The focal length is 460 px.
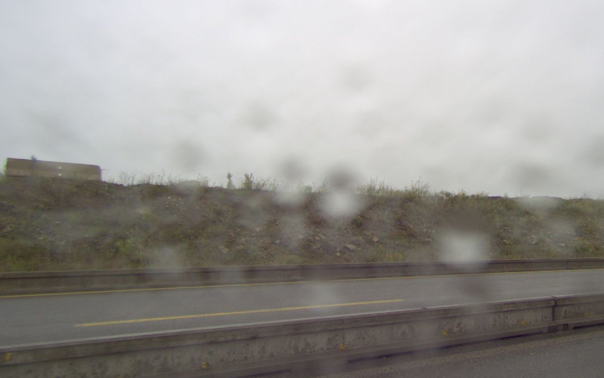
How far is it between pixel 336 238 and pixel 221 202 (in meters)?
5.65

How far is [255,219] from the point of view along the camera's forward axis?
2195 cm

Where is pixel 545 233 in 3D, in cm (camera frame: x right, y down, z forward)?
(1617, 276, 2863)

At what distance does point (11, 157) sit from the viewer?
21.5m

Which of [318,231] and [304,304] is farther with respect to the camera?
[318,231]

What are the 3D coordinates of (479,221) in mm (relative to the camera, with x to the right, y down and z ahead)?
(10943, 1870, 27158)

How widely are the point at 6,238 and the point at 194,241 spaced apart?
6.15m

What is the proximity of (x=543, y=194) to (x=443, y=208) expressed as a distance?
43.4 feet

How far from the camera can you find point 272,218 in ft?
73.3

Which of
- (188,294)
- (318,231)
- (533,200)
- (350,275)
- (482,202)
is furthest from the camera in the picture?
(533,200)

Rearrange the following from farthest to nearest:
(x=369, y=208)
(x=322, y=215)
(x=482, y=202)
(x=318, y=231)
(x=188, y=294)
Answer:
1. (x=482, y=202)
2. (x=369, y=208)
3. (x=322, y=215)
4. (x=318, y=231)
5. (x=188, y=294)

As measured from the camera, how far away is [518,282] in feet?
38.3

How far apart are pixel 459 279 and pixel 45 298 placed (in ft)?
33.3

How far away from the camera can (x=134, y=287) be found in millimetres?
10977

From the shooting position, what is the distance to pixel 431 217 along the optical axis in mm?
26201

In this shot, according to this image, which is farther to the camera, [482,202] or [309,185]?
[482,202]

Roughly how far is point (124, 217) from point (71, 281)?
9335 millimetres

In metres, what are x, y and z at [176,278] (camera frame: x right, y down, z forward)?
(-3.05, 2.13, 11.62)

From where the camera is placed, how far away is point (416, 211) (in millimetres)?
26519

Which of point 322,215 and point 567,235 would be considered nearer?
point 322,215

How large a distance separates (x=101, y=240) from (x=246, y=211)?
6.40 m

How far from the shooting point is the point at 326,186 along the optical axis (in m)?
26.3

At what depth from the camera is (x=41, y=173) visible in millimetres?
21546
